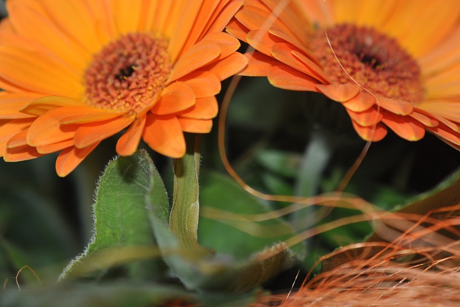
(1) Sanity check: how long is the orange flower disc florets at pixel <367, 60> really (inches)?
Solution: 1.2 inches
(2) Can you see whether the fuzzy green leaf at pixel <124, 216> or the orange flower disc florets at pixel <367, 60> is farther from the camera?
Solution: the orange flower disc florets
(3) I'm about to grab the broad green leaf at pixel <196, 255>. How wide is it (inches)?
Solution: 0.8 inches
